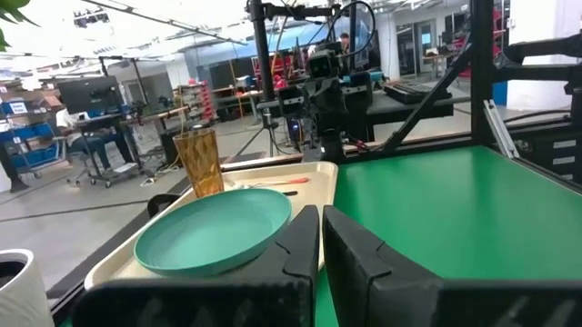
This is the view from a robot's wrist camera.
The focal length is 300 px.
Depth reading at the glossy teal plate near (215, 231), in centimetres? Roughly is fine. 58
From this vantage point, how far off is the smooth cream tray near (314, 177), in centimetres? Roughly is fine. 83
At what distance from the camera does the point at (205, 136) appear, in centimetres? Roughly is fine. 71
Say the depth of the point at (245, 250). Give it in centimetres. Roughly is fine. 42
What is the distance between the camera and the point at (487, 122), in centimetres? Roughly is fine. 87
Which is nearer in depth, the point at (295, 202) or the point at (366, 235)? point at (366, 235)
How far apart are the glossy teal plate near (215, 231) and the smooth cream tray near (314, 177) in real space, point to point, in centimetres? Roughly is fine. 34
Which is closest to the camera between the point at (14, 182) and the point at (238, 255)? point at (238, 255)
